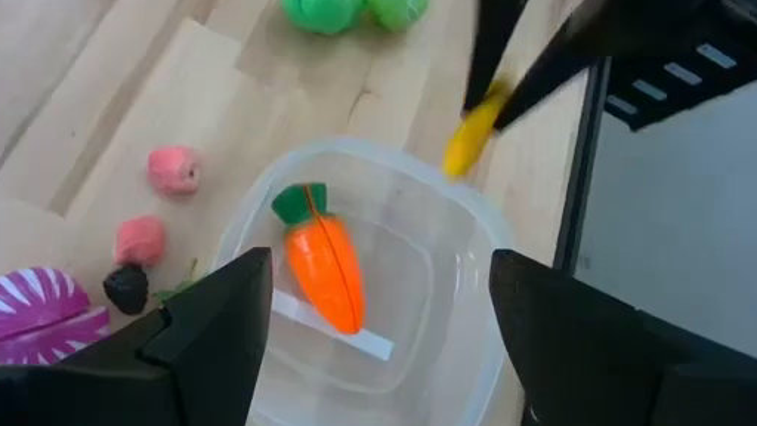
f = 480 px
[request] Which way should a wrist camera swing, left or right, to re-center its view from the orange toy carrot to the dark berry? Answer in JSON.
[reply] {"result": "left"}
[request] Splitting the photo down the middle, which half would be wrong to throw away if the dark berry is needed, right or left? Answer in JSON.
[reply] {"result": "left"}
